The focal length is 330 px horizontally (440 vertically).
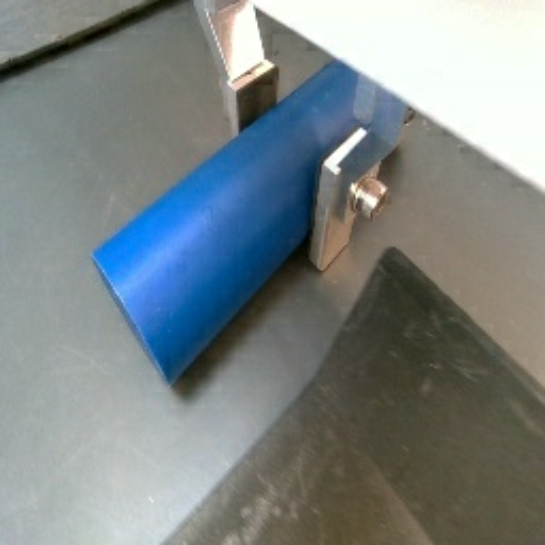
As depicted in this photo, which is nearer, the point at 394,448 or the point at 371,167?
the point at 394,448

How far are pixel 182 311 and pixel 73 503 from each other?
0.179 ft

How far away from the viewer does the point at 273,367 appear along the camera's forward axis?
0.12 meters

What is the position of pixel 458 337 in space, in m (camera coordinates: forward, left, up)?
(0.083, -0.049, -0.012)

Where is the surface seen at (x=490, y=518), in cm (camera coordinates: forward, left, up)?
(7.9, -5.4, -4.4)

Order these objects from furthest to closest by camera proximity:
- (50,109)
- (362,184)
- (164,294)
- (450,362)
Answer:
(50,109) > (362,184) > (164,294) > (450,362)

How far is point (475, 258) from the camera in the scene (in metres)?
0.14

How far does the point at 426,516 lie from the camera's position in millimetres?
88

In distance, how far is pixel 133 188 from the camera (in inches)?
6.57

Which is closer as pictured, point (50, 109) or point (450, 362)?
point (450, 362)

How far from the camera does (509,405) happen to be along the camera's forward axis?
7.7cm

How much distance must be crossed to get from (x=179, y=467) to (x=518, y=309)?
0.13 meters

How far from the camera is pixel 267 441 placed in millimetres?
101

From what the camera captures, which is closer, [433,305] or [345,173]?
[433,305]

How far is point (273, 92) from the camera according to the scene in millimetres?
157

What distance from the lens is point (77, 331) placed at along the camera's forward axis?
0.425ft

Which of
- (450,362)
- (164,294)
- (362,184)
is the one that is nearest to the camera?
(450,362)

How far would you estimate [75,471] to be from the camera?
106mm

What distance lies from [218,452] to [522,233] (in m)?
0.14

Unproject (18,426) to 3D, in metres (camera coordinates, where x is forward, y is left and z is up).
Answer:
(0.113, 0.085, -0.039)

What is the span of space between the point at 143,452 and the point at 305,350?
0.199 ft

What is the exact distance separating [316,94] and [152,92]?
115 millimetres

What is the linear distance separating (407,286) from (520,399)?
0.03m
